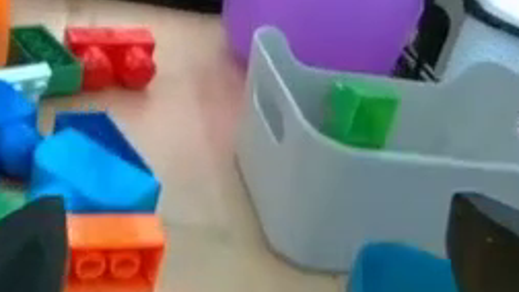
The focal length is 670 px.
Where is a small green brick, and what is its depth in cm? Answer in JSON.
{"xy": [361, 112], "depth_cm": 40.3}
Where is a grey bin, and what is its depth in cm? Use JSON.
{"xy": [419, 165], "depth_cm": 31.1}
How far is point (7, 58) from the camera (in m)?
0.439
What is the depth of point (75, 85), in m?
0.444
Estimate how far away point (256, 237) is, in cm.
36.5
